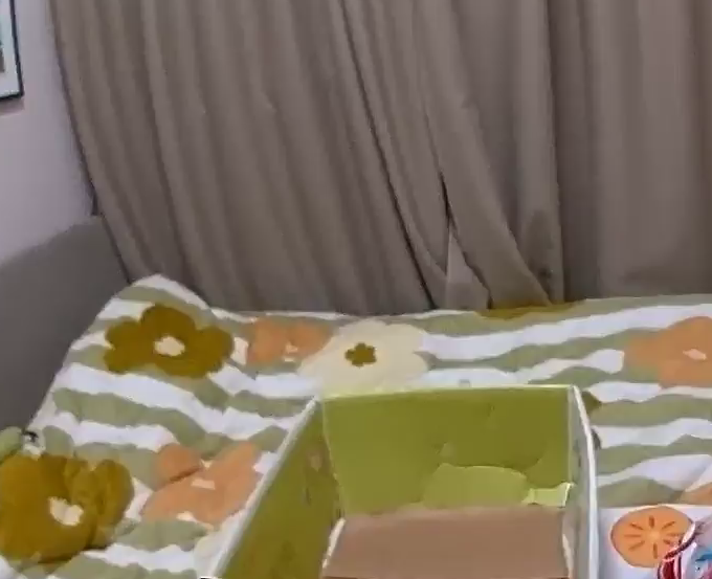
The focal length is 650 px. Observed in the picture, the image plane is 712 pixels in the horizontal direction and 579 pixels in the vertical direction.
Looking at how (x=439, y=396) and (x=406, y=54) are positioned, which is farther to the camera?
(x=406, y=54)

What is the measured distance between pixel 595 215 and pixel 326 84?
2.277ft

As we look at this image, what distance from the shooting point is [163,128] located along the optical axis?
1.549 metres

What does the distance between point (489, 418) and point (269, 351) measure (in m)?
0.866

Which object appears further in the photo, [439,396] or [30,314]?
[30,314]

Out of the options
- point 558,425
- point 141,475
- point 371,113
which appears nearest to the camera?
point 558,425

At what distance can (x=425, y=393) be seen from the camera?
54.7 cm

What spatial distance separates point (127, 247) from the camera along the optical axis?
1.601 m

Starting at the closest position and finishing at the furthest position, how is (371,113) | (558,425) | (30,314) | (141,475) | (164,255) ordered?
1. (558,425)
2. (141,475)
3. (30,314)
4. (371,113)
5. (164,255)

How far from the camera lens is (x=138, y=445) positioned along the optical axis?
3.340 feet

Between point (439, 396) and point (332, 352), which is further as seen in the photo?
point (332, 352)

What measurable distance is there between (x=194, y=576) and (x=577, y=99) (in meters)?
1.207

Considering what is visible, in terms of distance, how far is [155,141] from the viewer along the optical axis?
5.220ft

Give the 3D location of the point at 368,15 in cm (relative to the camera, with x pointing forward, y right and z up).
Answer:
(137.7, -0.3, 62.0)

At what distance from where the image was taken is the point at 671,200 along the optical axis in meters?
1.302

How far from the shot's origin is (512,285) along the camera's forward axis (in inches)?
55.08

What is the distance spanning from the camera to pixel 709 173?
1285mm

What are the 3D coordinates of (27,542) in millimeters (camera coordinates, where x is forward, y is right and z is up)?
(773, -479, -315)

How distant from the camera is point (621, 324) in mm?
1196

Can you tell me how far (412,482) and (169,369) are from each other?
0.766 metres

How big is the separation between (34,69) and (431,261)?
3.849 ft

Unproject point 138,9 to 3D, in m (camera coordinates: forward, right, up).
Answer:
(1.522, -0.599, 0.738)

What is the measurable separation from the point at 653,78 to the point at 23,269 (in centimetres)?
138.5
